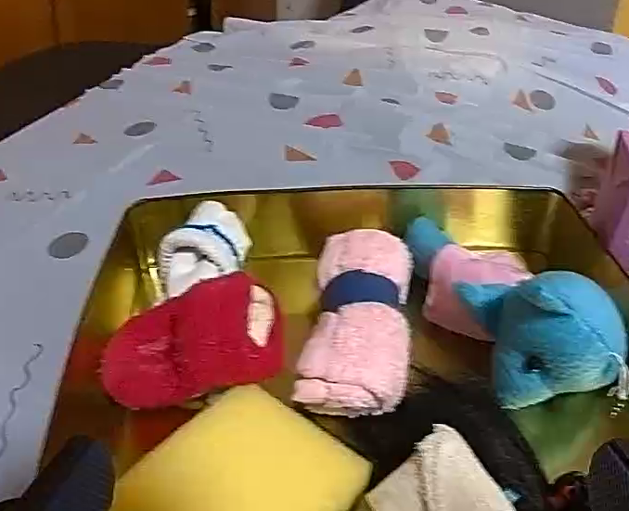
Check: the gold tray near (356, 193) nearer than 20 cm to camera?
no

Check: the blue plush near (551, 339) nearer than 10 cm to camera?
no

Check: the rolled pink towel near (361, 330) nearer than 16 cm to camera?
no

Check: the red plush near (194, 339) nearer than 44 cm to camera?
yes

Check: the spot at pixel (336, 498) nearer than 49 cm to camera?
yes

Check: the spot at pixel (464, 214) nearer than 90 cm to camera?
yes

Is the separation between the spot at pixel (475, 396) and the camera under 50 cm?
yes

Find the distance between the spot at pixel (458, 109) and the camera. In centimeters, please. Round it.
54

